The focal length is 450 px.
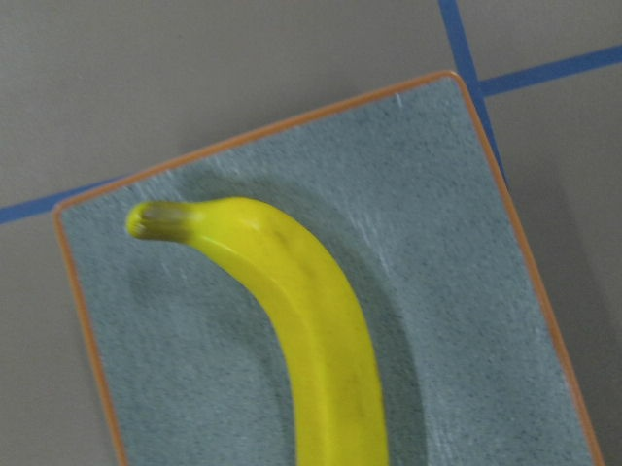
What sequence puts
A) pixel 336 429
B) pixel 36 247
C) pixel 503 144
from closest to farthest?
pixel 336 429, pixel 503 144, pixel 36 247

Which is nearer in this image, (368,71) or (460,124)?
(460,124)

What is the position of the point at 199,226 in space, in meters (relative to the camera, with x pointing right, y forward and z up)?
(-0.051, 0.207, 0.004)

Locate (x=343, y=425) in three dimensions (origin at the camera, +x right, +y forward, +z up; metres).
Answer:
(0.014, 0.196, -0.083)

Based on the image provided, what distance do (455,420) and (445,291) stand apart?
5.9 centimetres

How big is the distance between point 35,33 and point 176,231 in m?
0.206

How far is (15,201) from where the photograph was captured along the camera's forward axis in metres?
0.296

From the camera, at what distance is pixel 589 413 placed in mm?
252

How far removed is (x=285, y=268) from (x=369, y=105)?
0.087 metres

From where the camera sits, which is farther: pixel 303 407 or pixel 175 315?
pixel 175 315

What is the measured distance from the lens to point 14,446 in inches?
11.26

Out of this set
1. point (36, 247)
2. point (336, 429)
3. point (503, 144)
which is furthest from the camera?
point (36, 247)

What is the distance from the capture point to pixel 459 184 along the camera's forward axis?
213 millimetres

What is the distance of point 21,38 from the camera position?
0.302 metres

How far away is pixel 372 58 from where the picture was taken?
0.908 ft

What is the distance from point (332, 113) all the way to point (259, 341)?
0.389 feet

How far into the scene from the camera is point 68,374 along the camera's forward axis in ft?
0.934

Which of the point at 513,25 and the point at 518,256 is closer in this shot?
the point at 518,256

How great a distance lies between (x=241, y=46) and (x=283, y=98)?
0.145 feet

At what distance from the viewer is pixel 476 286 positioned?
212 millimetres

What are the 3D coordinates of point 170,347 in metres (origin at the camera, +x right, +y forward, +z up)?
(-0.071, 0.227, -0.057)

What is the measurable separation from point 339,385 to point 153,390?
9.5 cm

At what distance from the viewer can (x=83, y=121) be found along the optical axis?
29.4cm
